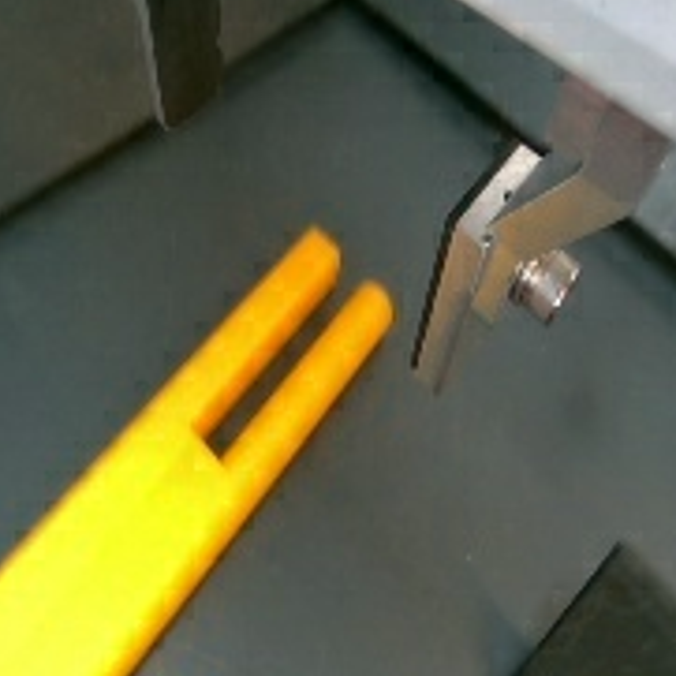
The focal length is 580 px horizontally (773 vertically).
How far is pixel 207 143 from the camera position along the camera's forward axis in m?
0.250

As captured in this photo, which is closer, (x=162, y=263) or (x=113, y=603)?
(x=113, y=603)

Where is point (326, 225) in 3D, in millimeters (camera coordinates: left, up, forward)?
(5, 35, 240)

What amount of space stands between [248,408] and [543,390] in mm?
107

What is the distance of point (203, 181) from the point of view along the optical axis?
0.789 ft

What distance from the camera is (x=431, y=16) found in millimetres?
285

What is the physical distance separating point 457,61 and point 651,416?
0.471 ft

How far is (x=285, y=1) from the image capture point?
278mm

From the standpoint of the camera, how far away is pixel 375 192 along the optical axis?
25.3cm

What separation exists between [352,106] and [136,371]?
5.58 inches

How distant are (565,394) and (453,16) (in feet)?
0.477

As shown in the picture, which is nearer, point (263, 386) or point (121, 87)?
point (263, 386)

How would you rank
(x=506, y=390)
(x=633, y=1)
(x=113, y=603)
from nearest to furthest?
(x=633, y=1)
(x=113, y=603)
(x=506, y=390)

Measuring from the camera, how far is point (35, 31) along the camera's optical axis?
0.686 feet

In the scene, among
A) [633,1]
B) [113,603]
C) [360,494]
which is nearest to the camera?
[633,1]

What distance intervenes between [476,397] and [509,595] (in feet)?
0.172

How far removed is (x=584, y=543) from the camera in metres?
0.197

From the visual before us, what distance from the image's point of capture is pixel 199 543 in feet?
0.531

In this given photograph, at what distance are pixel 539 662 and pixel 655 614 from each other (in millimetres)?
30

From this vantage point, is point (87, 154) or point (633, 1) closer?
point (633, 1)

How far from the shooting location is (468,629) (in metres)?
0.179

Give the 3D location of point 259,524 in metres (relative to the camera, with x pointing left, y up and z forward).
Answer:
(0.025, -0.044, 0.181)

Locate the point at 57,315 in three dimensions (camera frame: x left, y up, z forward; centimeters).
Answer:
(10.2, 0.6, 20.2)
